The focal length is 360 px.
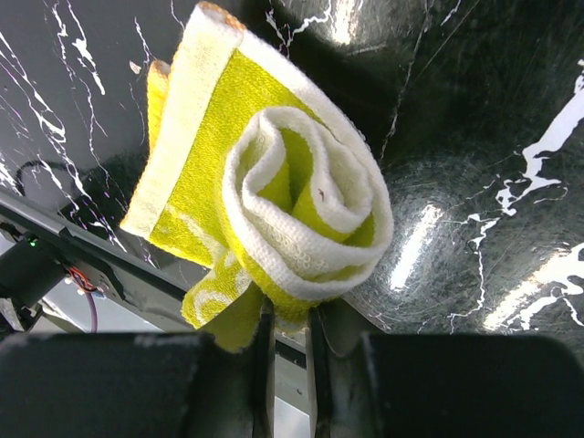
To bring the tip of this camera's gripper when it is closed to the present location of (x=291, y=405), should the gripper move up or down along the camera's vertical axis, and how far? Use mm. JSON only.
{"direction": "down", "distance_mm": 188}

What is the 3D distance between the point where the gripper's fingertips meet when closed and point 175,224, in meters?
0.064

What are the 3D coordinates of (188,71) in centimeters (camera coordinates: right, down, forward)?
(-3.3, -4.7, 11.0)

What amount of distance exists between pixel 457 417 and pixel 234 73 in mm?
103

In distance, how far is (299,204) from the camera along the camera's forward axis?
0.091m

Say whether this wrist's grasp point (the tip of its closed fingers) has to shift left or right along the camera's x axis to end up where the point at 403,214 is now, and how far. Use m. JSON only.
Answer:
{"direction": "right", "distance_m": 0.044}

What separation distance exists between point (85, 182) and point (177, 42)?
17.4 cm

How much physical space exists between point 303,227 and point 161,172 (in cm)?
9.1

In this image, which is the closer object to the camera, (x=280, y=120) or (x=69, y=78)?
(x=280, y=120)

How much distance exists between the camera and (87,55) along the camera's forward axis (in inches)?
6.40

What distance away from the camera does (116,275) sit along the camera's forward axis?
0.384 meters

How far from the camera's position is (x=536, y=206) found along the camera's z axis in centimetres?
11.1

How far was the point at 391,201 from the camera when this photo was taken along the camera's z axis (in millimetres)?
138

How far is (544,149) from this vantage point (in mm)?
99

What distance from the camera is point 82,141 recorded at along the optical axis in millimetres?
221

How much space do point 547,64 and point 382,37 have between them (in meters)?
0.041

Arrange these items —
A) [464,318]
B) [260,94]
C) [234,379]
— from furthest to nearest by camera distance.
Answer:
[464,318]
[260,94]
[234,379]

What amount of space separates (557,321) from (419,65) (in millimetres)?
115

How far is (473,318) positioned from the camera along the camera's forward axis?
0.530ft

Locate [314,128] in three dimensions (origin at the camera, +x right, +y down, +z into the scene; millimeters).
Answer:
(5, -25, 93)

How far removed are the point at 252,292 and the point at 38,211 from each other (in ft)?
1.200

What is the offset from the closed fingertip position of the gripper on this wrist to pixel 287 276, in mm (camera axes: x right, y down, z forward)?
(0, -6, -61)

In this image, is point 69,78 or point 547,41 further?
point 69,78

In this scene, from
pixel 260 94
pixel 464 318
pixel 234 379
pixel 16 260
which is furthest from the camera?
pixel 16 260

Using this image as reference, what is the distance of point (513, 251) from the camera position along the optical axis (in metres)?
0.127

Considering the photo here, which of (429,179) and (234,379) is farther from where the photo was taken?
(429,179)

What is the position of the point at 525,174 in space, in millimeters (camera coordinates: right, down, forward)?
(69, -14, 106)
